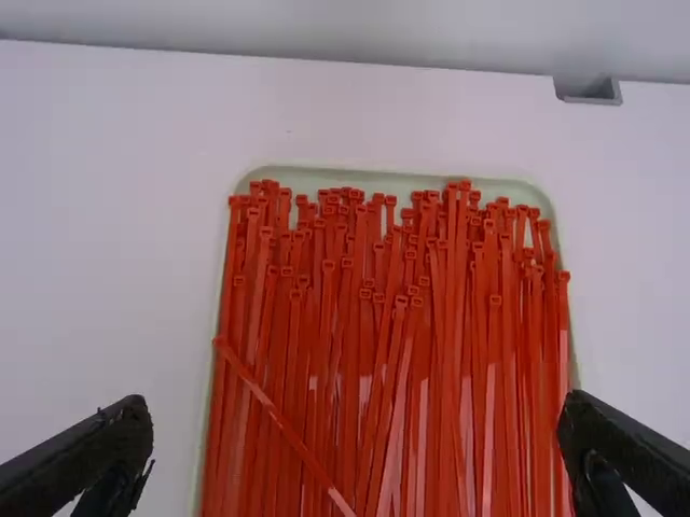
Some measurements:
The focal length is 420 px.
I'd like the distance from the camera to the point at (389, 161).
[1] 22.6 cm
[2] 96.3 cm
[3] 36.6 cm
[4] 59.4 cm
[3] 36.6 cm
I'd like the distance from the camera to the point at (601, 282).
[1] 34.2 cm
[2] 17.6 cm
[1] 34.2 cm
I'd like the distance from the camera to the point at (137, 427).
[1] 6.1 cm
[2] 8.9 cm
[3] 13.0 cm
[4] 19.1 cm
[2] 8.9 cm
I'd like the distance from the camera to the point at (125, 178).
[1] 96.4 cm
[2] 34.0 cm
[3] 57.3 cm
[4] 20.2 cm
[2] 34.0 cm
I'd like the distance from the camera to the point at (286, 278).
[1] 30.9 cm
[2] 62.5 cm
[1] 30.9 cm
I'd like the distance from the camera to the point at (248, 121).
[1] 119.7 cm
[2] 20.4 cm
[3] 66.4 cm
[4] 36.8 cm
[4] 36.8 cm
